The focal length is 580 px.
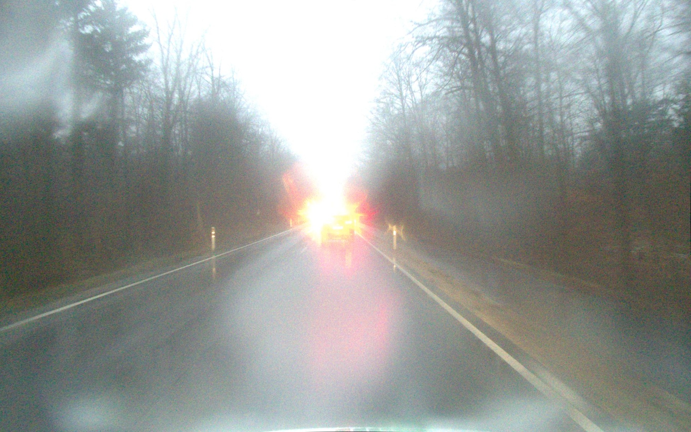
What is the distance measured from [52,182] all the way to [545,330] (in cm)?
2206

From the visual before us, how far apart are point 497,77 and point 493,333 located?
15988 mm

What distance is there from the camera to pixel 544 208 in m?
24.9

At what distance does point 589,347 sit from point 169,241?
33622 millimetres

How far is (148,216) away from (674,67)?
1144 inches

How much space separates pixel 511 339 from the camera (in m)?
7.52

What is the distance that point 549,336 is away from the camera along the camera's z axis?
305 inches

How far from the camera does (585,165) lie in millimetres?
20827

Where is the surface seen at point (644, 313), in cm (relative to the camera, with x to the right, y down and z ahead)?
(531, 175, 1052)

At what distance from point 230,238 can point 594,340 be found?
68.8ft

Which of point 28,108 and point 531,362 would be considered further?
point 28,108

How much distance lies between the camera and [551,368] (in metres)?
6.22

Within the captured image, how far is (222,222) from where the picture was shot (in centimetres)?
2675

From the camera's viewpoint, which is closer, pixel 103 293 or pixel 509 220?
pixel 103 293

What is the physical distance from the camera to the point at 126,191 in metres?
29.5

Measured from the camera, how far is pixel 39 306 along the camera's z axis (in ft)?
36.0

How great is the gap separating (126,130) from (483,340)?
2782cm

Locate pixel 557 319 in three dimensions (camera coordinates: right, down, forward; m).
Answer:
(3.25, 1.60, 9.14)

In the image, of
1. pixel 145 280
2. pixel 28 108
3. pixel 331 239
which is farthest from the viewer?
pixel 331 239

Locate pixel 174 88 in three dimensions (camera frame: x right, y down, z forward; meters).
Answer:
(-12.95, -8.68, 42.46)

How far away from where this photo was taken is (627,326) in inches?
781

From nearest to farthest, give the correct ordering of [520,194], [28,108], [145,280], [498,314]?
[498,314] < [145,280] < [28,108] < [520,194]

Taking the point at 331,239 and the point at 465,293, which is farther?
the point at 331,239
